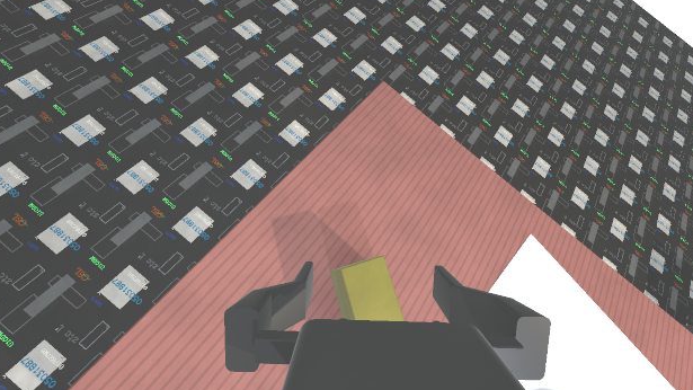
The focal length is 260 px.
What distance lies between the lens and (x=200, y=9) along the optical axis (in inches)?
59.94

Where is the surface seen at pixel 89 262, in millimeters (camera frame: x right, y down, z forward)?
(-1025, 270, 1044)

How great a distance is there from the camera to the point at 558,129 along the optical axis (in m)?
1.90

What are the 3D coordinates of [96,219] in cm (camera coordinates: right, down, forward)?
(-104.6, 10.3, 109.3)

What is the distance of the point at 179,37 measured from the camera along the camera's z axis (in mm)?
1437

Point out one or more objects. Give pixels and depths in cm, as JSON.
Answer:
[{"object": "block", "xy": [366, 291], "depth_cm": 25.5}]

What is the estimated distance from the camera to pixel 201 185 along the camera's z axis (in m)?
1.22

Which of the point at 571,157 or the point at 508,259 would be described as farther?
the point at 571,157

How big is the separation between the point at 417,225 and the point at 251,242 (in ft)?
0.73

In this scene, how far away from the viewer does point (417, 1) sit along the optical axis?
6.518 feet

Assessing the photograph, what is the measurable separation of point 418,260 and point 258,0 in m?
1.97

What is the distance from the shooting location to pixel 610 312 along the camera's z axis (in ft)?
1.28

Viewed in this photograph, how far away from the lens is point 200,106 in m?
1.34

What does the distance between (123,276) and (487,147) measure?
6.720 ft

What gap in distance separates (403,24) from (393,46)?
0.841 feet

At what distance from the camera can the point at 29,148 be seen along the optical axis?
1.12m

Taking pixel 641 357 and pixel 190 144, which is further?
pixel 190 144

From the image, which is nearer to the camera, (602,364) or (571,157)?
(602,364)
